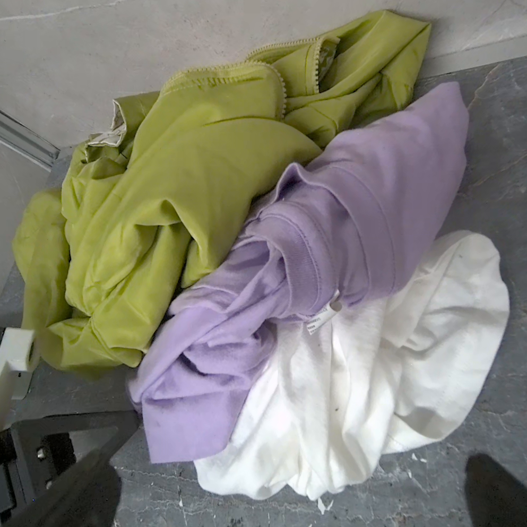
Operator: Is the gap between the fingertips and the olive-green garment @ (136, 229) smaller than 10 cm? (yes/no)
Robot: no
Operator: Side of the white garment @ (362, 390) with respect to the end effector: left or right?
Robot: right
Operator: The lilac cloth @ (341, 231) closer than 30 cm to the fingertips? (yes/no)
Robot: yes
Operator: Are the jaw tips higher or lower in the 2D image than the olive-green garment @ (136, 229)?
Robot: lower
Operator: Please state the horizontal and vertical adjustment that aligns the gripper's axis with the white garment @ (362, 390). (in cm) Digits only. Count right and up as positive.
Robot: 4.5, -7.1
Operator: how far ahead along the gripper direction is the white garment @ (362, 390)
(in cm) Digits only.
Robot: 9.5
